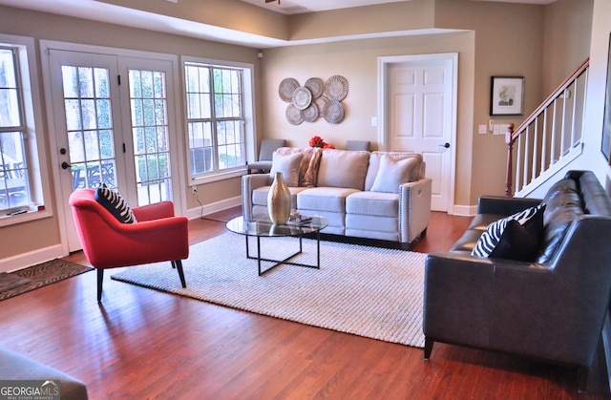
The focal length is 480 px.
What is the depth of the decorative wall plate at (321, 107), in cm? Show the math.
Edges: (326, 96), (319, 116)
Physical span ≈ 30.0 cm
Apparent span = √((326 - 319)² + (116 - 96)²) = 21 px
Depth = focal length × physical span / apparent span = 480 × 30.0 / 21 = 685.7 cm
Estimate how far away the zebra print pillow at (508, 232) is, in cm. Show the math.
Edges: (477, 241), (542, 241)
Physical span ≈ 34.1 cm
Apparent span = 542 - 477 = 65 px
Depth = focal length × physical span / apparent span = 480 × 34.1 / 65 = 251.8 cm
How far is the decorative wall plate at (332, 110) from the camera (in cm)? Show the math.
Edges: (333, 100), (333, 124)
Physical span ≈ 34.5 cm
Apparent span = 124 - 100 = 24 px
Depth = focal length × physical span / apparent span = 480 × 34.5 / 24 = 690.0 cm
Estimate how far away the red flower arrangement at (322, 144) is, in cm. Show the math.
Edges: (308, 144), (335, 147)
Physical span ≈ 37.2 cm
Apparent span = √((335 - 308)² + (147 - 144)²) = 27 px
Depth = focal length × physical span / apparent span = 480 × 37.2 / 27 = 661.3 cm
